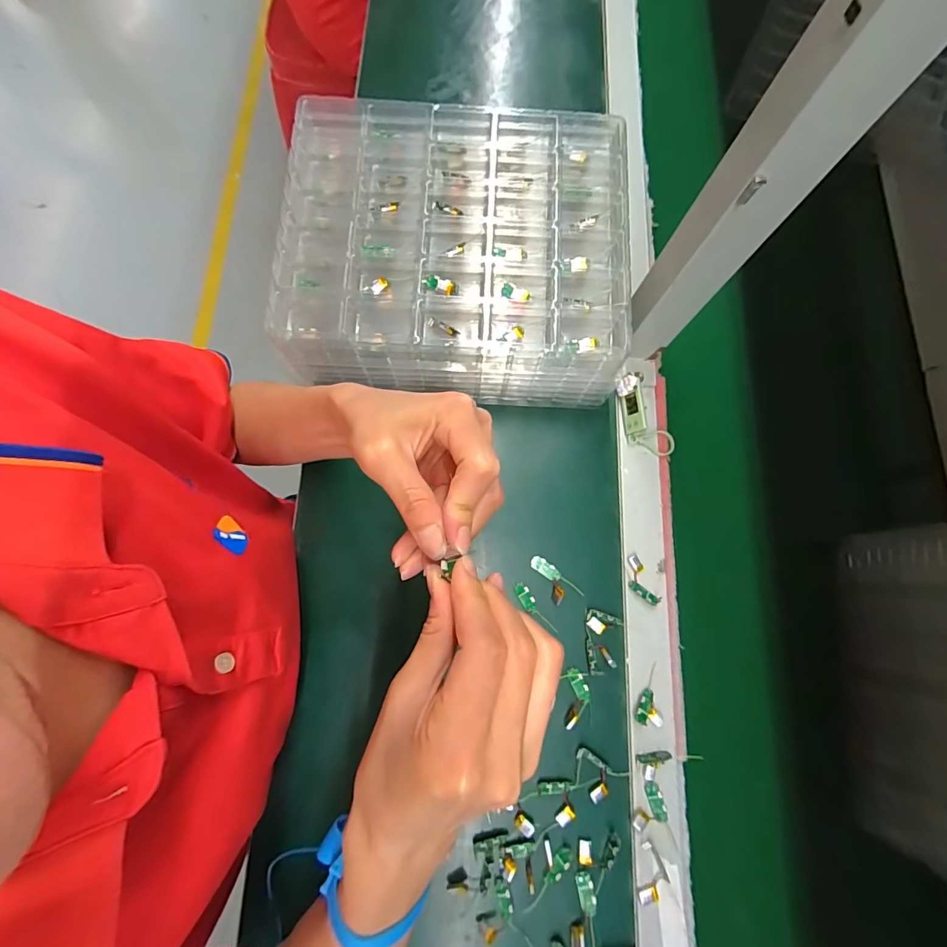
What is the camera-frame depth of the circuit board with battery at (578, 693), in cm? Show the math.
Opposite edges: (571, 667), (572, 729)
Physical size across the line of sight ≈ 5.3 cm
Apparent size = sqrt((572 - 571)^2 + (729 - 667)^2) = 62 px
Focal length ≈ 450 px
Distance = focal length * physical size / apparent size = 450 * 5.3 / 62 = 38.5 cm
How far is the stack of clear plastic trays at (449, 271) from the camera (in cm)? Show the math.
Opposite edges: (275, 251), (629, 251)
Physical size across the line of sight ≈ 33.8 cm
Apparent size = 629 - 275 = 354 px
Distance = focal length * physical size / apparent size = 450 * 33.8 / 354 = 43.0 cm
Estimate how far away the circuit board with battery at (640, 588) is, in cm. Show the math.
Opposite edges: (628, 555), (655, 606)
Physical size across the line of sight ≈ 5.3 cm
Apparent size = sqrt((655 - 628)^2 + (606 - 555)^2) = 58 px
Distance = focal length * physical size / apparent size = 450 * 5.3 / 58 = 41.1 cm
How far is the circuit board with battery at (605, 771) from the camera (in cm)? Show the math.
Opposite edges: (577, 748), (627, 778)
Physical size across the line of sight ≈ 4.8 cm
Apparent size = sqrt((627 - 577)^2 + (778 - 748)^2) = 58 px
Distance = focal length * physical size / apparent size = 450 * 4.8 / 58 = 37.2 cm
